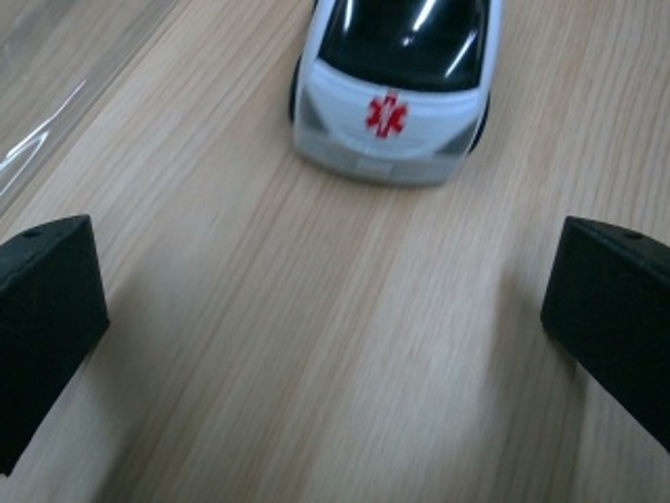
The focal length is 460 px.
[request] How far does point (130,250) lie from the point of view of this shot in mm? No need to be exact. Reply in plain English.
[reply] The camera's distance to point (130,250) comes out to 104 mm.
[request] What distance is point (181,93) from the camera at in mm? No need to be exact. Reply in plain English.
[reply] Point (181,93) sits 116 mm from the camera.
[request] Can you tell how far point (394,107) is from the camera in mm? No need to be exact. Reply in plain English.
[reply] The camera's distance to point (394,107) comes out to 102 mm.
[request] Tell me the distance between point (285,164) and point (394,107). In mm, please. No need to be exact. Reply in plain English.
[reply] Point (394,107) lies at a distance from point (285,164) of about 31 mm.
